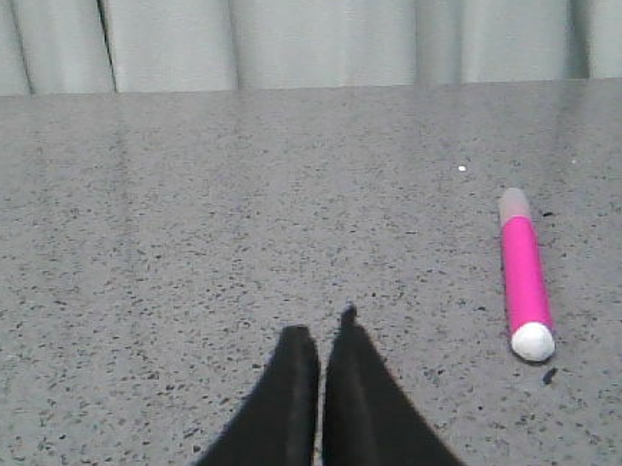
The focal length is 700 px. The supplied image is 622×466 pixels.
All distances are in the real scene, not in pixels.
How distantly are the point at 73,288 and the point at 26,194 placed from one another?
4.97 inches

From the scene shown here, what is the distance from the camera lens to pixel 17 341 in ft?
0.953

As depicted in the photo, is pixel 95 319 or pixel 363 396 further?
pixel 95 319

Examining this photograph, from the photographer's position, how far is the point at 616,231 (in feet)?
1.174

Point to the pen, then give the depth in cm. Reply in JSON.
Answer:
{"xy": [523, 276], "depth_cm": 29.6}

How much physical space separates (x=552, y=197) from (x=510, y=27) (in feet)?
0.855

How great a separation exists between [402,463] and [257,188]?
13.76 inches

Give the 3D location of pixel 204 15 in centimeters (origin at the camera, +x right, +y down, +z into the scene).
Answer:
(-9.0, -18.4, 58.6)

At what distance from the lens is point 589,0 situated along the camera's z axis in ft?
1.986

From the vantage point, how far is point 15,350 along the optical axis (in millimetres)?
286

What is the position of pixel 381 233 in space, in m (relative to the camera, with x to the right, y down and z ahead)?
(0.037, 0.000, 0.365)

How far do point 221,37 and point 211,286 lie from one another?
0.340 metres

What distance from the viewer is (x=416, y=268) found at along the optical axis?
1.087 feet

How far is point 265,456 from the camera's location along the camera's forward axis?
77mm

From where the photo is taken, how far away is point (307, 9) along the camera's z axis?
2.001 ft

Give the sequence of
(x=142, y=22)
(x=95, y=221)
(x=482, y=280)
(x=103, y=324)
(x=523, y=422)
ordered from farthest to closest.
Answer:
(x=142, y=22) > (x=95, y=221) > (x=482, y=280) > (x=103, y=324) > (x=523, y=422)

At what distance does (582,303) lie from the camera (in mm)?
302

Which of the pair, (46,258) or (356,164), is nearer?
(46,258)
